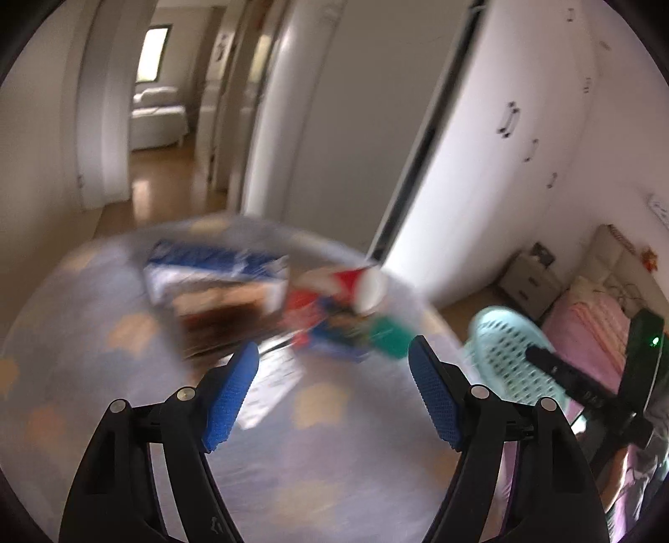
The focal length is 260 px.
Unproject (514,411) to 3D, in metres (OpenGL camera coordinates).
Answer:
(0.063, -0.047, -0.064)

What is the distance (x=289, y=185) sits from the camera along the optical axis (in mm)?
1037

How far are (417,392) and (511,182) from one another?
1.075 meters

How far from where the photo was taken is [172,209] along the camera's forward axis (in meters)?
1.627

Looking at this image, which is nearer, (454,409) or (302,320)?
(454,409)

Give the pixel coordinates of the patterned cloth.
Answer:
(83,376)

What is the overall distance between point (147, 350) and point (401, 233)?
599mm

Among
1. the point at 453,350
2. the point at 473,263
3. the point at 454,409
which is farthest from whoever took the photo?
the point at 473,263

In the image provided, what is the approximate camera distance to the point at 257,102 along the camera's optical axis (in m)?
0.748

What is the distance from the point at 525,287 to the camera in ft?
5.447

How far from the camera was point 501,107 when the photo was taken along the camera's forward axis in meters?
0.504

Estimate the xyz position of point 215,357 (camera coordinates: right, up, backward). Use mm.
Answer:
(-104, -70, -199)

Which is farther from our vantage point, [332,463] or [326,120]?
[326,120]

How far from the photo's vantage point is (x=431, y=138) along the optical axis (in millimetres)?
487

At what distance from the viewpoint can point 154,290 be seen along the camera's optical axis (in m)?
0.200

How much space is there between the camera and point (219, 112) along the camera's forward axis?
5.465ft

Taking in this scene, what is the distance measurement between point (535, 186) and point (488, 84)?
104.7 cm

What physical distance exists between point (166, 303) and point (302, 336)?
142mm
